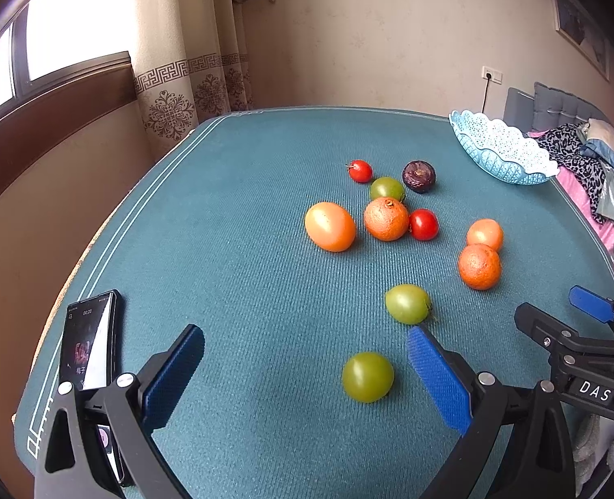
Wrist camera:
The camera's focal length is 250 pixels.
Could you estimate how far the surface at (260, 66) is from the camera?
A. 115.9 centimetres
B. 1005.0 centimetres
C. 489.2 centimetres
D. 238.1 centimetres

A

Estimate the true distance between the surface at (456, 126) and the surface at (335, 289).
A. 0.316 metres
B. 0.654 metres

A

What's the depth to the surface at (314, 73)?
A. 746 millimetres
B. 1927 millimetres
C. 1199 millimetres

C

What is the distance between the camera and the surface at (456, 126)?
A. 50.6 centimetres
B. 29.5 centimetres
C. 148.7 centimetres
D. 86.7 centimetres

B

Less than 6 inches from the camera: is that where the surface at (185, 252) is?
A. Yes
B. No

B

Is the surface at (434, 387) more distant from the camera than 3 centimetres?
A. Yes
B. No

A

